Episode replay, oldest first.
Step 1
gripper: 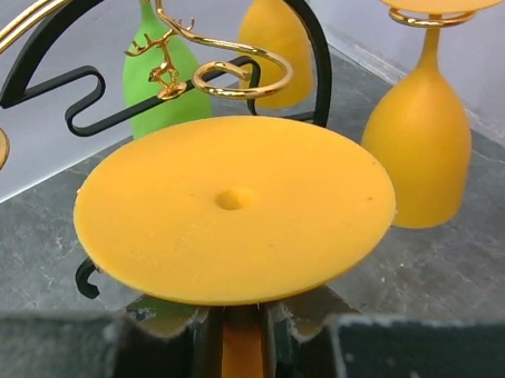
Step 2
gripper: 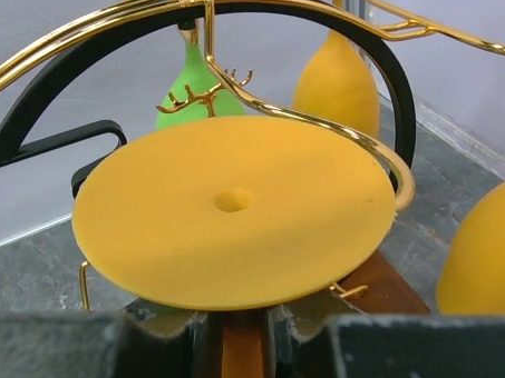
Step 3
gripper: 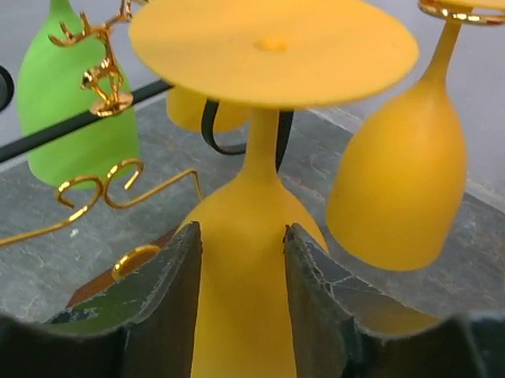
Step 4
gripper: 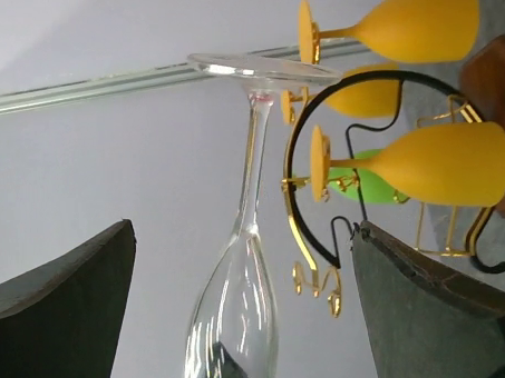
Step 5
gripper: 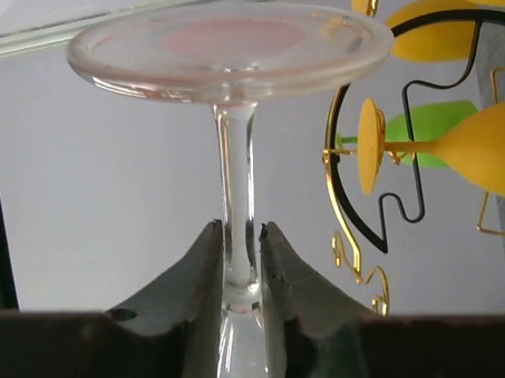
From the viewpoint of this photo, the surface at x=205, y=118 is 83.3 cm away.
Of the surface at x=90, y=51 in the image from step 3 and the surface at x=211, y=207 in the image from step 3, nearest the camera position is the surface at x=211, y=207 in the image from step 3.
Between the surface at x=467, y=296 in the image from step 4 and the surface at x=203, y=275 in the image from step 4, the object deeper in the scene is the surface at x=203, y=275 in the image from step 4.
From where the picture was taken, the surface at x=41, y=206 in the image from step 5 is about 86.3 cm away.
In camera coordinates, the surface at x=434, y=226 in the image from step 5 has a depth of 81.3 cm.
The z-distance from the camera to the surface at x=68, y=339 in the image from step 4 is 9.4 cm.
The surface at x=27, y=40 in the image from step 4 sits 70.7 cm from the camera.
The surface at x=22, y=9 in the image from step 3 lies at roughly 50.3 cm from the camera.
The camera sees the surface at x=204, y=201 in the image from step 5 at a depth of 84.0 cm.
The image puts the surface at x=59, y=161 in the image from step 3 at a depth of 28.7 cm.
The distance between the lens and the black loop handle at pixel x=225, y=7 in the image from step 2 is 18.2 cm.
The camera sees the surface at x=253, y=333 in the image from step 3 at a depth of 14.8 cm.
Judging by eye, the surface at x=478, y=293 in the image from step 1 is 37.6 cm from the camera.
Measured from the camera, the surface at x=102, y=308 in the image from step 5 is 86.0 cm away.
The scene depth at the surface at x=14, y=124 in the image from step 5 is 86.1 cm.
